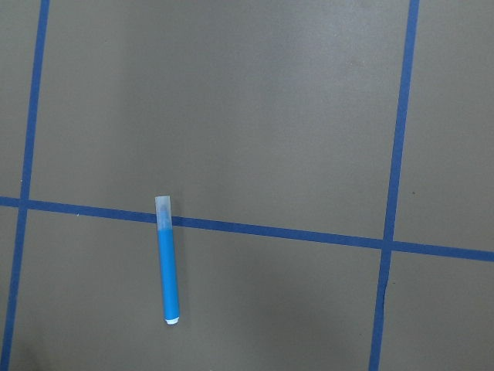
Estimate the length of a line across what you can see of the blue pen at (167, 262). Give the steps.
True size ≈ 13.2 cm
Endpoints: (162, 196), (172, 324)
Size in the image = √((172 − 162)² + (324 − 196)²) = 128 px
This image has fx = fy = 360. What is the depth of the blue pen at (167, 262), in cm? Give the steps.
Distance from the camera = focal length × true size ÷ size in the image = 360 × 13.2 ÷ 128 = 37.1 cm
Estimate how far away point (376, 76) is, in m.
0.374
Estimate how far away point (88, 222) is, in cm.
38.6
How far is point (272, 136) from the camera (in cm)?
37.9
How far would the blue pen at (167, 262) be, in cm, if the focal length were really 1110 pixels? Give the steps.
Distance from the camera = focal length × true size ÷ size in the image = 1110 × 13.2 ÷ 128 = 114.5 cm
